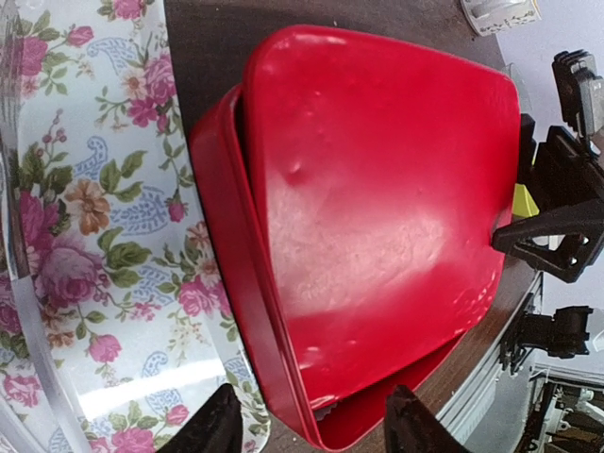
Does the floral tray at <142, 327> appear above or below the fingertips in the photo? above
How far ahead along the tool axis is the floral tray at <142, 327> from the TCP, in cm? approximately 3.9 centimeters
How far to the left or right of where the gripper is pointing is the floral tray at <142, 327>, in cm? 8.2 centimeters left
